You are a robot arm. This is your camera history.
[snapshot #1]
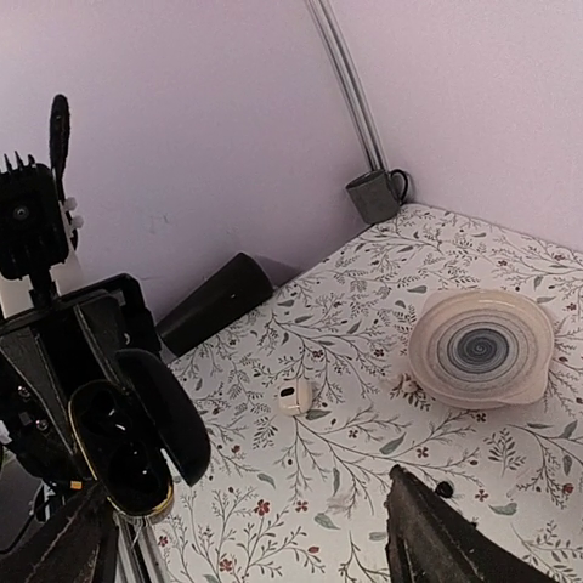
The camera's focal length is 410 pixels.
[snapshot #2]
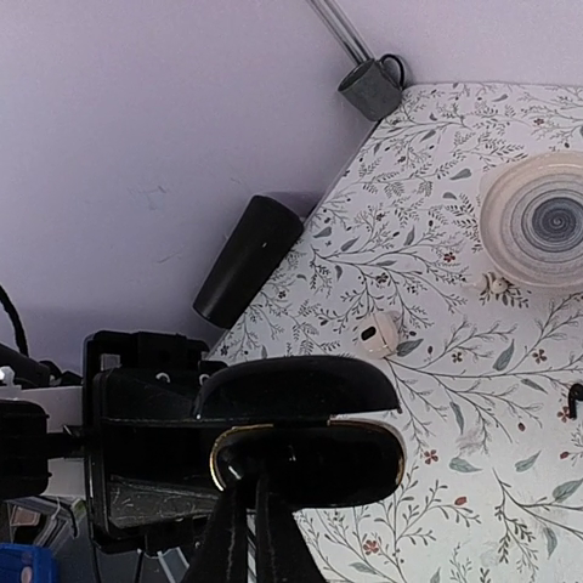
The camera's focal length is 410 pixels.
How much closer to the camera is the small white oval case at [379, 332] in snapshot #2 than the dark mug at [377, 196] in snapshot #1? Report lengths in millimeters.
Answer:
336 millimeters
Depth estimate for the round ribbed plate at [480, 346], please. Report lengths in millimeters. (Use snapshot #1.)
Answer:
445 millimeters
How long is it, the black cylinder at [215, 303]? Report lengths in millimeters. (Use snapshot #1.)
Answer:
212 millimeters
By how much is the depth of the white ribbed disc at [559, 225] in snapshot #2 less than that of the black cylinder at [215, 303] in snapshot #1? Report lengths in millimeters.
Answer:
365 millimeters
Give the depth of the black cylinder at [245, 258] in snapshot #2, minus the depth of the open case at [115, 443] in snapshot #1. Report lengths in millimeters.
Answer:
504 millimeters
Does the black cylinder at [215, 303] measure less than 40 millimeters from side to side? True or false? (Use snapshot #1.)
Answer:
False
